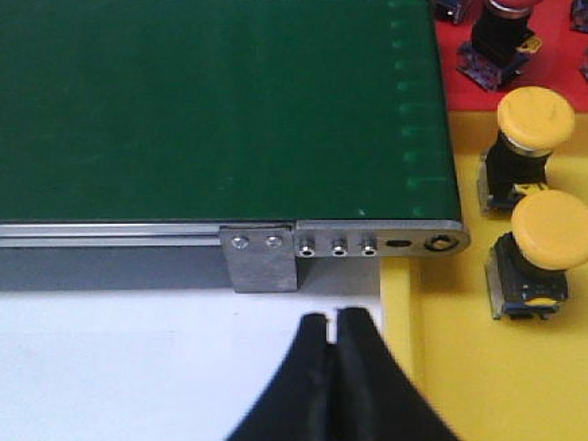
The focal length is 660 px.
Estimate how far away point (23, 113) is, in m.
0.324
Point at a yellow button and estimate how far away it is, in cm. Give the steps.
Pixel: (554, 227)
Edges: (543, 192), (568, 267)
Size in the image = sqrt((568 - 543)**2 + (267 - 192)**2) = 79 px
Real size ~ 3.5 cm
Depth = focal length * real size / size in the image = 660 * 3.5 / 79 = 29.2 cm
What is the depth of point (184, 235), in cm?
29.9
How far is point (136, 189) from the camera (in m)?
0.303
